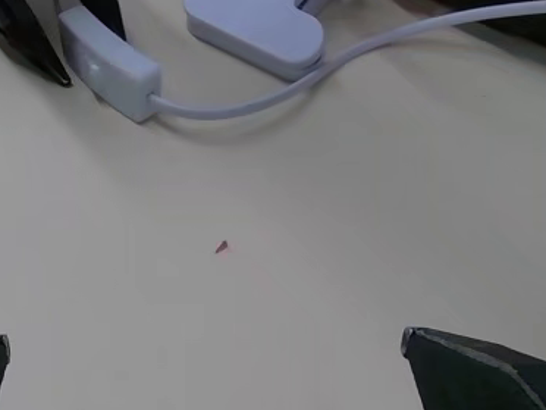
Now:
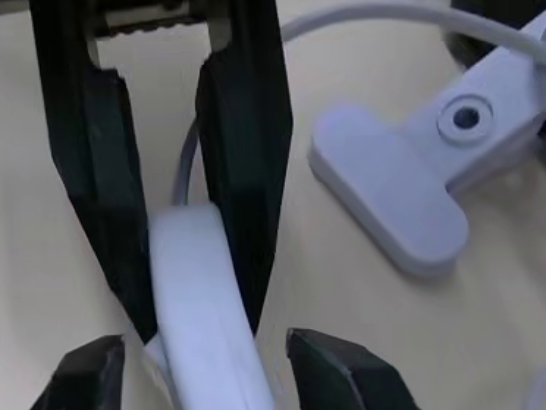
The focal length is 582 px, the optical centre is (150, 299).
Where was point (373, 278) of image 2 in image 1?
[269, 91]
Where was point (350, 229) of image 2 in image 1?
[239, 66]
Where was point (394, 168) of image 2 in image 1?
[252, 6]
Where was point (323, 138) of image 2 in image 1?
[193, 7]
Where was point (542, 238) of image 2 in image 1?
[382, 29]
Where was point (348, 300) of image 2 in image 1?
[256, 110]
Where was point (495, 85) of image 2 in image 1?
out of view
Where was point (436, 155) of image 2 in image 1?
out of view
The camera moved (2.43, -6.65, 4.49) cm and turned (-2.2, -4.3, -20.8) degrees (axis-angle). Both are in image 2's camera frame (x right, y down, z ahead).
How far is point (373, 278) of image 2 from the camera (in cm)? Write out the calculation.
In image 1: (269, 91)
Lens distortion: small
Without the rotation = (269, 91) rotated by (2.2, 4.3, 20.8) degrees = (390, 127)
Parallax in y = 127 − 278 = -151 px
Pixels from centre = 127 − 299 = -172 px
Depth = (focal length × move down − pixels from centre × move ahead) ÷ parallax = (582 × (-6.65) − (-172) × 4.49) ÷ (-151) = (-3870.3 − (-772.28)) ÷ (-151) = -3098.02 ÷ (-151) = 20.5 cm
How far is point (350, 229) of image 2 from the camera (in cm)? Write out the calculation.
In image 1: (239, 66)
Lens distortion: small
Without the rotation = (239, 66) rotated by (2.2, 4.3, 20.8) degrees = (369, 92)
Parallax in y = 92 − 229 = -137 px
Pixels from centre = 92 − 299 = -207 px
Depth = (focal length × move down − pixels from centre × move ahead) ÷ parallax = (582 × (-6.65) − (-207) × 4.49) ÷ (-137) = (-3870.3 − (-929.43)) ÷ (-137) = -2940.87 ÷ (-137) = 21.5 cm
